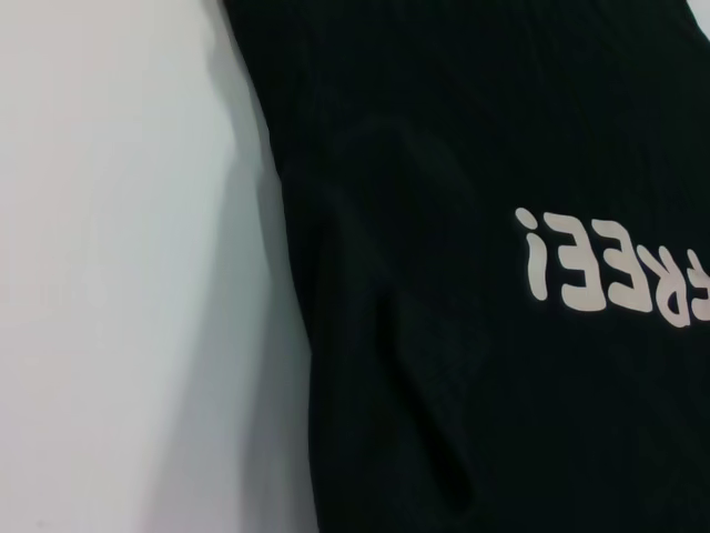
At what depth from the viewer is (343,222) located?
0.26 metres

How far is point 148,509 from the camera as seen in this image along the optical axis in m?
0.18

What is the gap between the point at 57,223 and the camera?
0.670ft

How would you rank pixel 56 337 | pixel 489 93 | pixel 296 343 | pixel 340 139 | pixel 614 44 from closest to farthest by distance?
pixel 56 337, pixel 296 343, pixel 340 139, pixel 489 93, pixel 614 44

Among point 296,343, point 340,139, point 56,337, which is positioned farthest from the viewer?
point 340,139

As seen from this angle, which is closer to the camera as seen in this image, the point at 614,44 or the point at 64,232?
the point at 64,232

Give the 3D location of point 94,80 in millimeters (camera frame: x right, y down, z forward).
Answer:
(-87, -65, 234)

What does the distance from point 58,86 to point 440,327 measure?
0.16 m

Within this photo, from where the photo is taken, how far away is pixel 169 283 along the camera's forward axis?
0.22 metres

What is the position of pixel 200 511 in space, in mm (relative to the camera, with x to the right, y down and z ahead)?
(-41, 68, 192)

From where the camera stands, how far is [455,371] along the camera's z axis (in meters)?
0.26

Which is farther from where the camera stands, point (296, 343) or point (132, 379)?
point (296, 343)

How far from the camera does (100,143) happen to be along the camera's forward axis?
224 mm

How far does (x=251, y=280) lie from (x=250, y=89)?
0.09 meters

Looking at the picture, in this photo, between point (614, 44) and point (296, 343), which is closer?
point (296, 343)

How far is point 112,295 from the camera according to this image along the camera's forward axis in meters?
0.20

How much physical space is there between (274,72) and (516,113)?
15.9cm

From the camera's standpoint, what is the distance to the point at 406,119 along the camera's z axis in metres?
0.32

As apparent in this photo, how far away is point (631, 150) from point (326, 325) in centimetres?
29.6

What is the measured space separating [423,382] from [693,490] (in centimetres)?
16.8

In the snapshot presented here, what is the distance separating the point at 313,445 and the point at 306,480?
0.035ft

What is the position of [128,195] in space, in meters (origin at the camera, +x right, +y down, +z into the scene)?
(-0.072, -0.024, 0.222)

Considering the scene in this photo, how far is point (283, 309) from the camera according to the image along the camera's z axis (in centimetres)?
23.7
